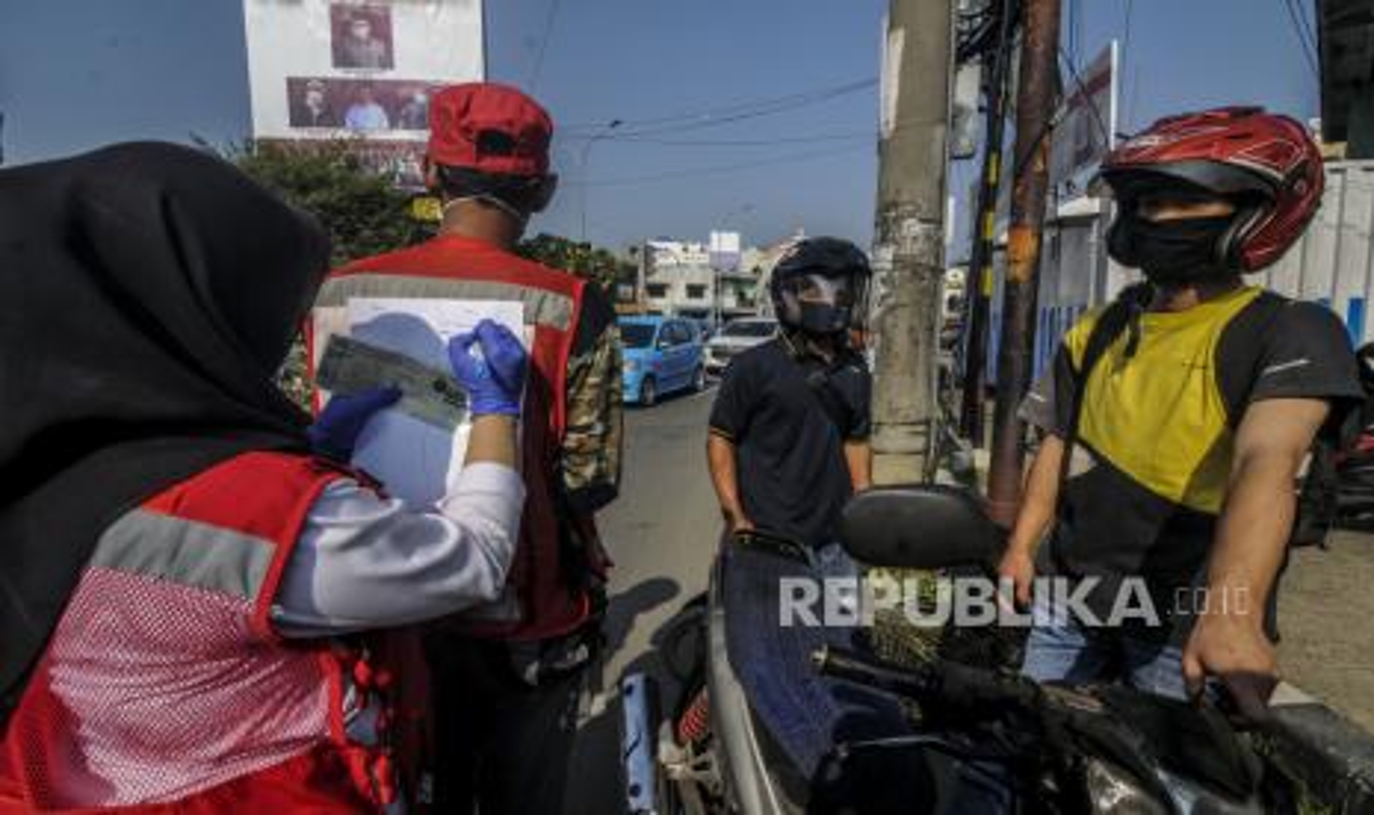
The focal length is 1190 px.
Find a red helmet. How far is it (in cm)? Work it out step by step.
Location: (1230, 172)
Edges: (1124, 143), (1319, 202)
Apparent size = sqrt((1319 - 1124)^2 + (202 - 143)^2) = 204 px
Real size ≈ 31.4 cm
Distance from the camera = focal length * real size / apparent size = 1190 * 31.4 / 204 = 183.2 cm
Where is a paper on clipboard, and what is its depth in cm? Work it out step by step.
Location: (424, 382)
Edges: (406, 500), (415, 299)
Apparent size = sqrt((415 - 406)^2 + (500 - 299)^2) = 201 px
Real size ≈ 29.0 cm
Distance from the camera = focal length * real size / apparent size = 1190 * 29.0 / 201 = 171.7 cm
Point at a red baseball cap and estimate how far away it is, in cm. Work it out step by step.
Location: (489, 131)
Edges: (429, 116), (548, 143)
Apparent size = sqrt((548 - 429)^2 + (143 - 116)^2) = 122 px
Real size ≈ 19.1 cm
Distance from the camera = focal length * real size / apparent size = 1190 * 19.1 / 122 = 186.3 cm
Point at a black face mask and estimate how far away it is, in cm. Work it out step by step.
Location: (1171, 246)
Edges: (1109, 243), (1215, 249)
Apparent size = sqrt((1215 - 1109)^2 + (249 - 243)^2) = 106 px
Real size ≈ 17.2 cm
Distance from the camera = focal length * real size / apparent size = 1190 * 17.2 / 106 = 193.1 cm
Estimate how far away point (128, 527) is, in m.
1.201
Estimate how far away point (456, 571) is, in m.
1.395
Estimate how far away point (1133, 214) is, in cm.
197.3
